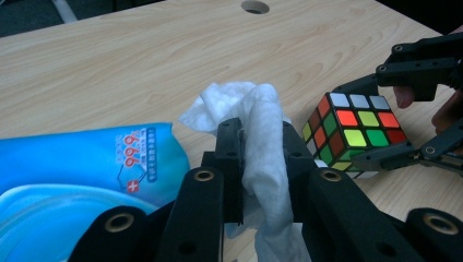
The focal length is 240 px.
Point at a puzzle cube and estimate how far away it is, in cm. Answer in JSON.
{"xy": [353, 126], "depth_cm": 18.2}
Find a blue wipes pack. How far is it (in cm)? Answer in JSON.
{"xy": [74, 174], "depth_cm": 13.8}
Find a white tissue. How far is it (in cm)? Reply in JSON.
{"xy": [285, 245], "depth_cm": 7.7}
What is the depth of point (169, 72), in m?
0.288
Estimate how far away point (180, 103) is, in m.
0.260
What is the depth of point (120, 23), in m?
0.339
